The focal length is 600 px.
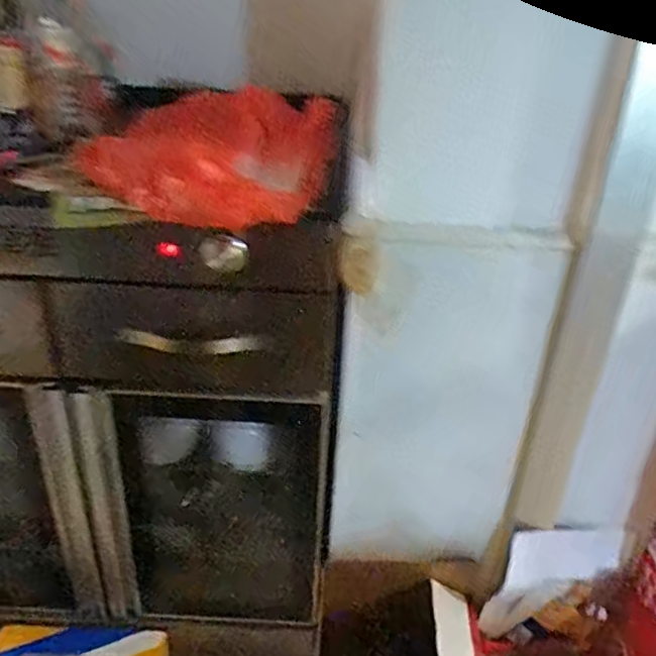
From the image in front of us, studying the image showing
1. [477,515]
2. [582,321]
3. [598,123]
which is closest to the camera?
[598,123]

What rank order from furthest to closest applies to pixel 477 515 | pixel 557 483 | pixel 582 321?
pixel 477 515
pixel 557 483
pixel 582 321

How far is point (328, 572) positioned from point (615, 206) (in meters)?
0.727

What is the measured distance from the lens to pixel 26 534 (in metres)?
1.006

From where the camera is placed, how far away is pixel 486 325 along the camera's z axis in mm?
835

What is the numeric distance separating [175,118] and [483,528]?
0.801 m

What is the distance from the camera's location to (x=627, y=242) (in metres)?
0.737

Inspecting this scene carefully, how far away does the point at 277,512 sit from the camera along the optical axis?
109.6cm

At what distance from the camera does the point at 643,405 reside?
0.874 meters

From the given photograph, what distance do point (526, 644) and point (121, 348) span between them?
0.846 meters

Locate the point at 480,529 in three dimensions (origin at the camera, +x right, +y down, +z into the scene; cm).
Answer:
(25.8, 33.9, 101.8)

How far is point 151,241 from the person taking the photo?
0.670 metres

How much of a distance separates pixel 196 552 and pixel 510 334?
0.664 m

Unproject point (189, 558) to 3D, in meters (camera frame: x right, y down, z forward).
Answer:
(-0.245, 0.408, 1.068)

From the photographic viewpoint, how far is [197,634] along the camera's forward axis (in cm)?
102.9

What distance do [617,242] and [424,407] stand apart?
34.4 centimetres

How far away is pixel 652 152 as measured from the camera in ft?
2.240

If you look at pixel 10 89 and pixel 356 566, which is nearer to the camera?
pixel 10 89

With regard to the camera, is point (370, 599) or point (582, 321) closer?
point (582, 321)

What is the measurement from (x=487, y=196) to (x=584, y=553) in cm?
62.0

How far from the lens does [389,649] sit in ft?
3.515

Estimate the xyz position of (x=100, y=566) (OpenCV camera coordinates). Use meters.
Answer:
(-0.370, 0.389, 0.983)

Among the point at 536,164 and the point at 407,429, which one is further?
the point at 407,429
